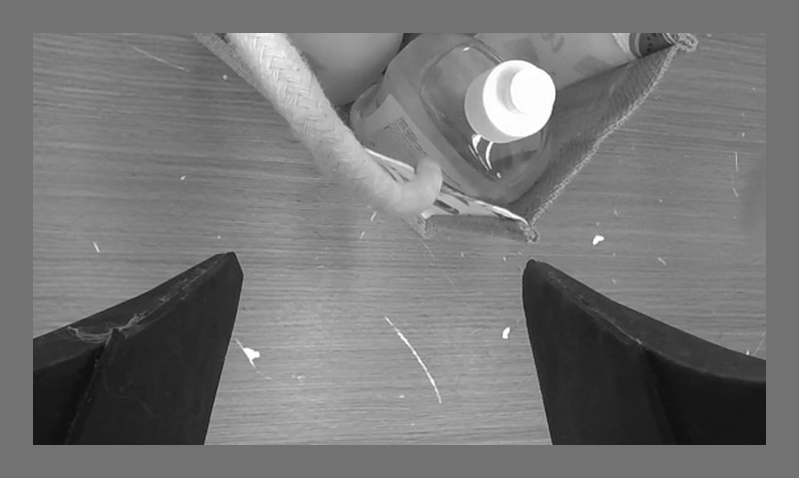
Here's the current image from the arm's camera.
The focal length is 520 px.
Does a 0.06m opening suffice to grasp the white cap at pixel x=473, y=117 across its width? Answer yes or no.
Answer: yes
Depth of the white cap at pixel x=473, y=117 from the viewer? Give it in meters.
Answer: 0.200
